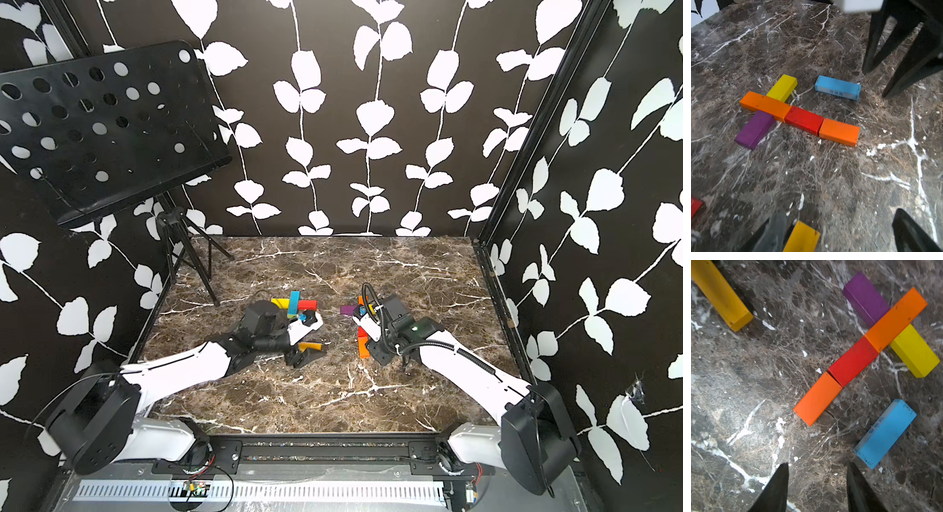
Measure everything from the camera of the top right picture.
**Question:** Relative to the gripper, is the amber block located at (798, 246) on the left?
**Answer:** Yes.

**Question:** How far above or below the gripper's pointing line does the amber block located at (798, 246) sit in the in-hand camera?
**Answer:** Down: 90mm.

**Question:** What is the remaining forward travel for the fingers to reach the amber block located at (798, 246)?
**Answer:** About 30mm.

